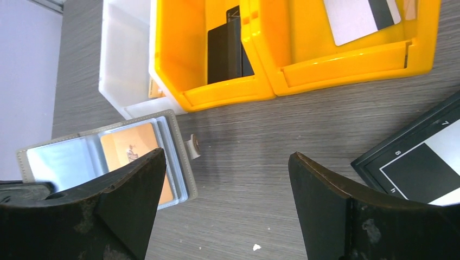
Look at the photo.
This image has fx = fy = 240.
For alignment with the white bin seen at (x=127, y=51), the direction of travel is left.
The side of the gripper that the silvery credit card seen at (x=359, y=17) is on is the right.
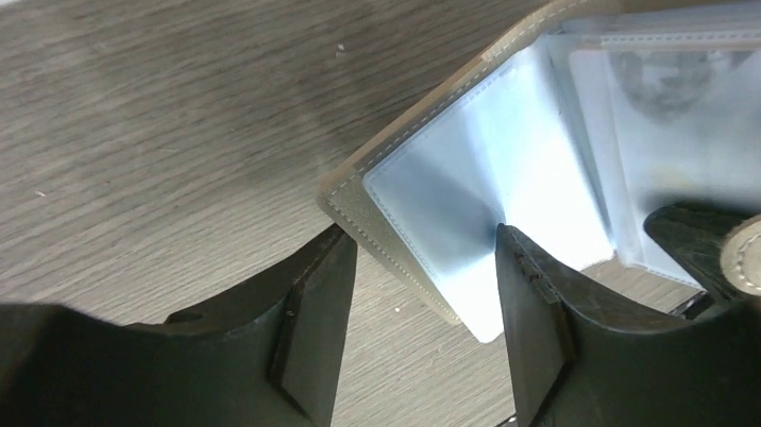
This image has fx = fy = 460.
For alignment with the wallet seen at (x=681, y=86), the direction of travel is right.
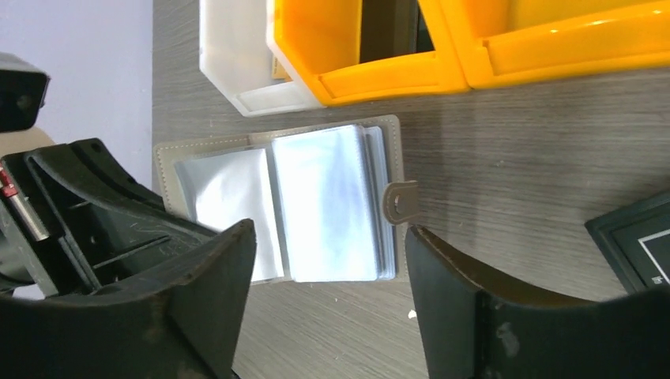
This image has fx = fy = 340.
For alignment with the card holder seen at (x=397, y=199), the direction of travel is right.
